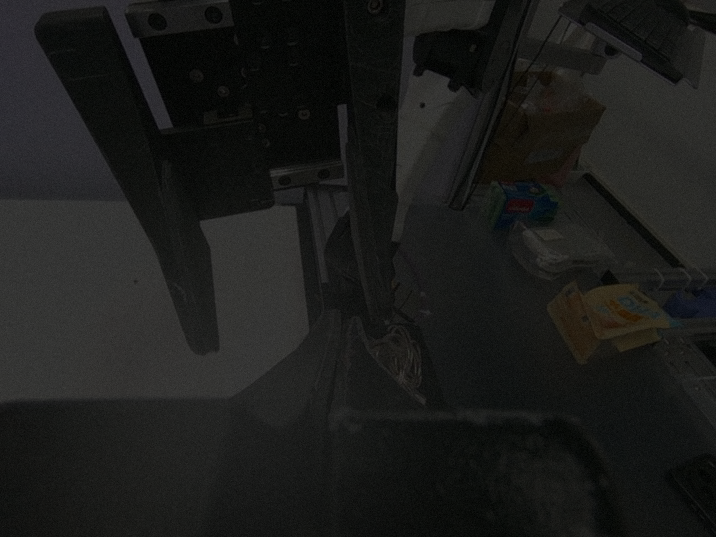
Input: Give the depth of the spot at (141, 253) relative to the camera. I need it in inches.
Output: around 26.1 inches
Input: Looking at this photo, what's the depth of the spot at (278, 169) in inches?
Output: around 8.2 inches
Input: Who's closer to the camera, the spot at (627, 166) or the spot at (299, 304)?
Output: the spot at (299, 304)
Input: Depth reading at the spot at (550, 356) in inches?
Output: around 25.1 inches
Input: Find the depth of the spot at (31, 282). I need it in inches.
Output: around 23.2 inches
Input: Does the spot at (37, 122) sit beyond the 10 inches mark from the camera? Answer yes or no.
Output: yes
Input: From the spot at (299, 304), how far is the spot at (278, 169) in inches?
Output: around 17.3 inches
